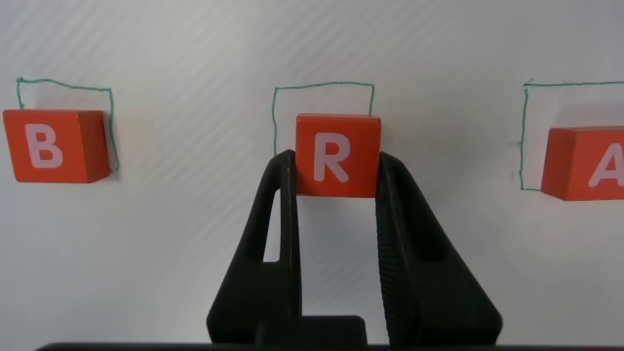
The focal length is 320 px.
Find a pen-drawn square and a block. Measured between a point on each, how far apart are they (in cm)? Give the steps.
Pen-drawn square: at (324, 102), depth ≈ 13.3 cm
Block: at (589, 163), depth ≈ 12.5 cm
Difference across the image ≈ 10.9 cm
Depth difference = 13.3 - 12.5 = 0.8 cm
Straight-line distance = sqrt(difference across the image^2 + depth difference^2) = sqrt(10.9^2 + 0.8^2) = 10.9 cm
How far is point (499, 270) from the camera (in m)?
0.152
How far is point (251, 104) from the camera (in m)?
0.134
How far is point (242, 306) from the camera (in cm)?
6.9
